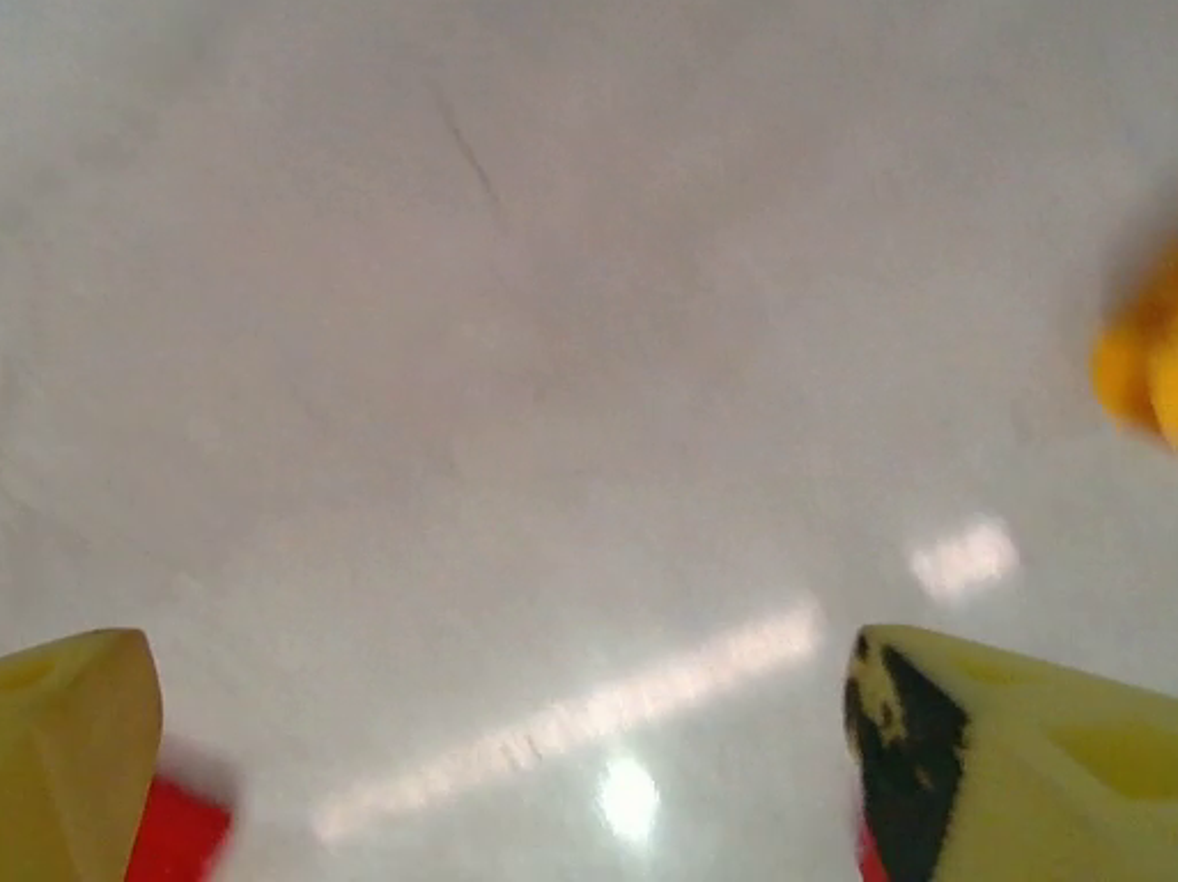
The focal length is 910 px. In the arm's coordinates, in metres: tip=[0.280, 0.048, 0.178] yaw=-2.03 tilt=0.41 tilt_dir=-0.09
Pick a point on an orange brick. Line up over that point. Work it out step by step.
Orange brick: at (1174, 373)
Going straight down, the gripper lands at: (588, 408)
Error right in the image ≈ 0.137 m
Error up in the image ≈ 0.014 m
Image right, in the arm's axes = (cos(yaw), sin(yaw)) = (cos(-2.03), sin(-2.03)) = (-0.443, -0.896)
Image up, in the arm's axes = (-sin(yaw), cos(yaw)) = (0.896, -0.443)
Move = error right · image right + error up · image up = 0.137 · (-0.443, -0.896) + 0.014 · (0.896, -0.443) = (-0.048, -0.129) m
Goal = tip + move = (0.280, 0.048) + (-0.048, -0.129) = (0.232, -0.081) m
Length of the move = √((-0.048)² + (-0.129)²) = 0.138 m
Lined up before the move (within 0.02 m)? 0.138 ≥ 0.02, so no
